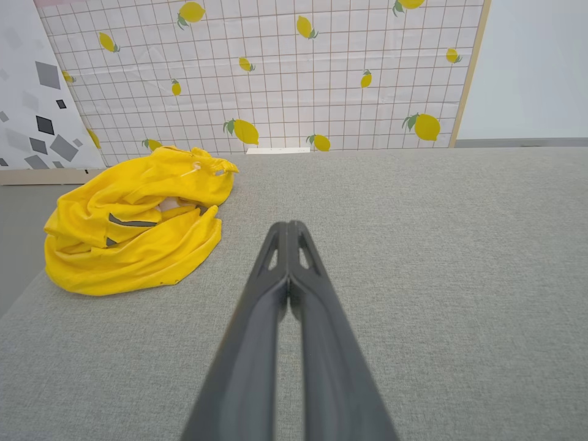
**Ranking pixel [478, 274] and pixel [442, 45] by distance from the camera, which comes out farther?**
pixel [442, 45]

**Tell me whether pixel [425, 28] is closer to the camera than pixel [384, 269].**
nope

**Which is nearer to the camera, would you say: pixel [158, 213] or pixel [11, 80]?**
pixel [158, 213]

**How far off is pixel [199, 105] from whoever took this picture?**
93.8 centimetres

**How far is pixel [442, 45] located from pixel [478, 274]?**
79.4 centimetres

**In three-dimensional space, how far apart are pixel [425, 28] and pixel [11, 80]?**
131.0 centimetres

**What is the true 3D distance from pixel [199, 105] to pixel [384, 269]?**
87.1 centimetres

